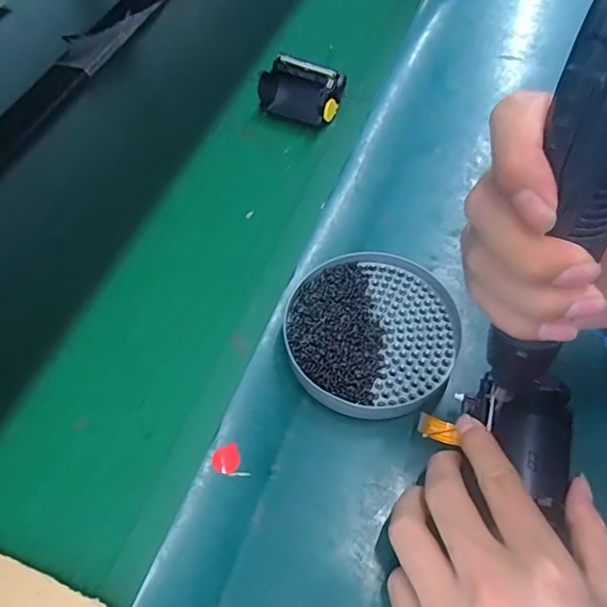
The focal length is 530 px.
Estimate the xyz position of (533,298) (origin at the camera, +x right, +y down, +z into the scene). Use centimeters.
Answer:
(8.9, -0.2, 20.2)

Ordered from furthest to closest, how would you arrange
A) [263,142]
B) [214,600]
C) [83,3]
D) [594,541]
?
[83,3], [263,142], [214,600], [594,541]

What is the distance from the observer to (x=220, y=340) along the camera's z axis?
0.37 metres

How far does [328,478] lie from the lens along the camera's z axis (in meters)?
0.31

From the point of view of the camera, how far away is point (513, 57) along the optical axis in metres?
0.52

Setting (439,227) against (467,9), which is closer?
(439,227)

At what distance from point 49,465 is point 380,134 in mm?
361

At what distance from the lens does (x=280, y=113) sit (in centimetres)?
49.3

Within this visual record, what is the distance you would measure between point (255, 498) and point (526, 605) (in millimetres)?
152

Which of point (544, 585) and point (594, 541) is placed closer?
point (544, 585)

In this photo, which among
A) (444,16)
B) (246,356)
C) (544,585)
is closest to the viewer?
(544,585)

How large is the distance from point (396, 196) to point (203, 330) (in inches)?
7.39

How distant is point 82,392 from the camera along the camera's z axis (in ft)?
1.18

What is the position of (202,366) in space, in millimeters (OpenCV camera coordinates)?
(-69, 43, 364)

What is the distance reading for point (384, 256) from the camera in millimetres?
371

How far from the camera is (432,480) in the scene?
0.863ft

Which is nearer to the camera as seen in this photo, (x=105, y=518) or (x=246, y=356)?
(x=105, y=518)

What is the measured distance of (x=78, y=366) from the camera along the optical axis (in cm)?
37.1

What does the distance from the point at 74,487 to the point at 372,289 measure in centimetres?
22.7

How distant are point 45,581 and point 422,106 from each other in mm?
459

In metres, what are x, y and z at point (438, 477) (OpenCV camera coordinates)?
(0.068, 0.087, 0.263)

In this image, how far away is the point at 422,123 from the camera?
47.3 cm

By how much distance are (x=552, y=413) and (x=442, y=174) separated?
8.59 inches
